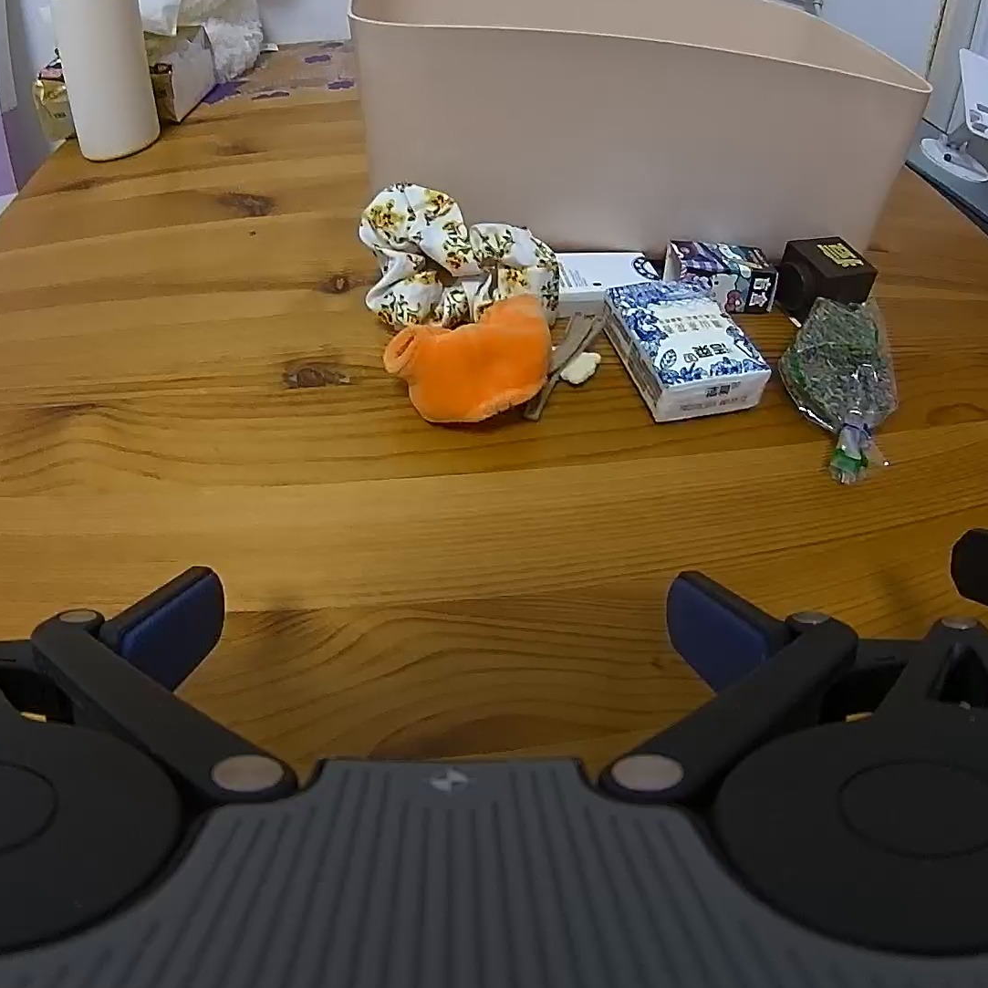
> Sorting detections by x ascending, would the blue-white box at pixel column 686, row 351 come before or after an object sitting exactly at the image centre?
after
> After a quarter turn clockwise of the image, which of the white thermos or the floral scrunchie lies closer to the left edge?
the floral scrunchie
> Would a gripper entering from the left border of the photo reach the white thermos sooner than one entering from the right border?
yes
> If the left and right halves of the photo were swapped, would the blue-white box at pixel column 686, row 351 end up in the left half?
yes
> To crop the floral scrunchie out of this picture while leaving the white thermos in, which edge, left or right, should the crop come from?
right
